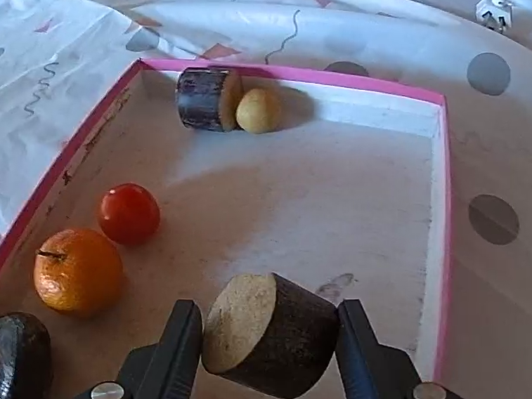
> In the picture, is the red tomato at pixel 128,208 further left or further right than the pink-rimmed tray at pixel 339,201? Format: JSON
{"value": "left"}
> Is the dark cut cylinder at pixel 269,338 too wide for the fingers, given they open to 20 mm? Format: JSON
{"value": true}
> The dark cut cylinder is the goal; which way does the pink-rimmed tray at pixel 339,201 move relative to the camera: farther or closer? Format: JSON
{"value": "closer"}
